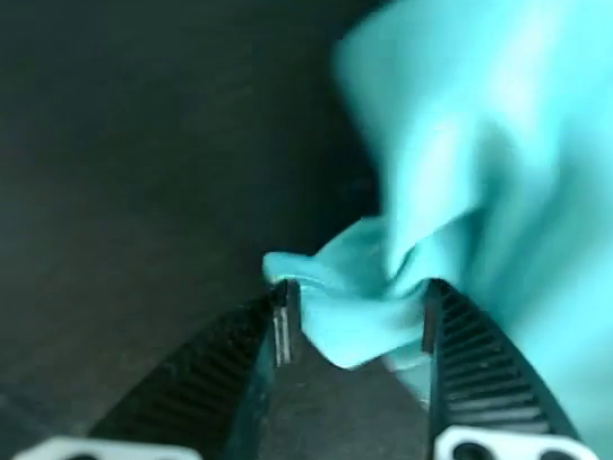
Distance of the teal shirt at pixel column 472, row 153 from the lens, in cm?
The depth is 11.5 centimetres.

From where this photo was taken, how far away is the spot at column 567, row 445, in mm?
The camera is 77 millimetres from the spot at column 567, row 445.

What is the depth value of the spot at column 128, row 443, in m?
Around 0.082 metres.

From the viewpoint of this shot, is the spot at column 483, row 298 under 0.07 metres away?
No

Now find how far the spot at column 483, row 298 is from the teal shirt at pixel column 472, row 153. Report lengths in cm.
It comes to 3.9 centimetres.

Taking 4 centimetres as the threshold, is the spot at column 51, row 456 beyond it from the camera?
Yes

